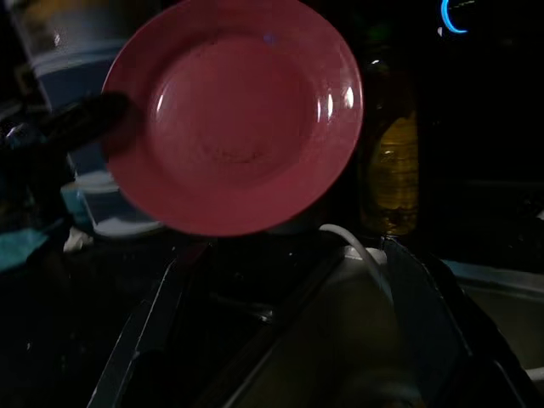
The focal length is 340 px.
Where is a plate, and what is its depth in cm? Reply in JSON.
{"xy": [236, 133], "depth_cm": 31.2}
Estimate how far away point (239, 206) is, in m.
0.293
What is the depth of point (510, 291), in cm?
36.2
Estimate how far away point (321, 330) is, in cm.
40.6
